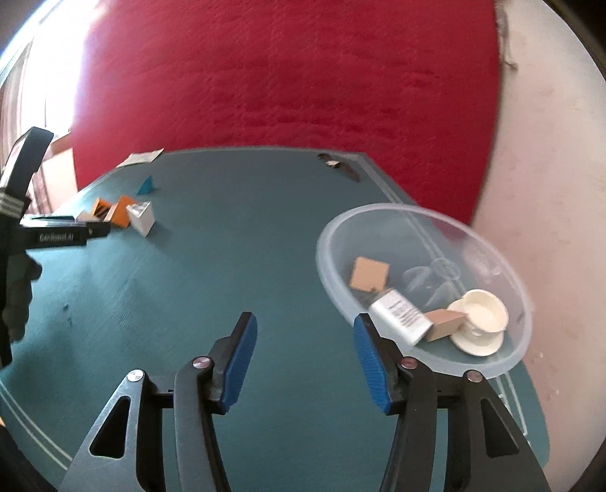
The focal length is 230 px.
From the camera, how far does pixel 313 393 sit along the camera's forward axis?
0.417 ft

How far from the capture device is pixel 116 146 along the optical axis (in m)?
0.582

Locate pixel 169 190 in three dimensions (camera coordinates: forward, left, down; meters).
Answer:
(0.359, 0.242, -0.119)

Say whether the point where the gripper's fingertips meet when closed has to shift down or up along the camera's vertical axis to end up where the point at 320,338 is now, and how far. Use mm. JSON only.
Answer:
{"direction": "down", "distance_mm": 22}

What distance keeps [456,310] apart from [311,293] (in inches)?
4.95

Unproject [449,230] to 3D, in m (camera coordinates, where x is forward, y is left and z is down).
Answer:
(0.258, -0.186, -0.034)

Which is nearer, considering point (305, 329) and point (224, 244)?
point (305, 329)

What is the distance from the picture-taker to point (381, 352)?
81 millimetres

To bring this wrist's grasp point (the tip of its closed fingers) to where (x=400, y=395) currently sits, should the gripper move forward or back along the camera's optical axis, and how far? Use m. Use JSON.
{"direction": "back", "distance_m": 0.068}

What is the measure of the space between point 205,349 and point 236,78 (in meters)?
0.699

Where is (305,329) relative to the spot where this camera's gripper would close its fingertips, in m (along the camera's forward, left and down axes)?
(0.037, 0.000, 0.016)

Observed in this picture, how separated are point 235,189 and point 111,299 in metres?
0.261

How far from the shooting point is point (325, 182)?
404 mm

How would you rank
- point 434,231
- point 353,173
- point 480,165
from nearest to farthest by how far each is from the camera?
point 434,231 < point 353,173 < point 480,165

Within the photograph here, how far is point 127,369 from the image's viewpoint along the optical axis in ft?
0.384

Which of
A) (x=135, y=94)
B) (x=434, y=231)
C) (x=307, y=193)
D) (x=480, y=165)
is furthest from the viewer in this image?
(x=480, y=165)

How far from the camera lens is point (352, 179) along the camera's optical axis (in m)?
0.433

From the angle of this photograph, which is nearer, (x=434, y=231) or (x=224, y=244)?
(x=224, y=244)

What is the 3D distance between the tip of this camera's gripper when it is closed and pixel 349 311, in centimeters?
2.9

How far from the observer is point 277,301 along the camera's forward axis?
18.6cm

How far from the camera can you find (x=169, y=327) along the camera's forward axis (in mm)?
153

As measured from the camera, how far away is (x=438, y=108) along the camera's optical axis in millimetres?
534

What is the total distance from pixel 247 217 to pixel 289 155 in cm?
32.6

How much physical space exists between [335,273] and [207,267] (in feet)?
0.407

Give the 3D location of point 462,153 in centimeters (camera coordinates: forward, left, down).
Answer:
(61.2, -54.9, -35.9)

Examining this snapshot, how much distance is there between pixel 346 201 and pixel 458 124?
0.603m

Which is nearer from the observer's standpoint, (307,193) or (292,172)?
(307,193)
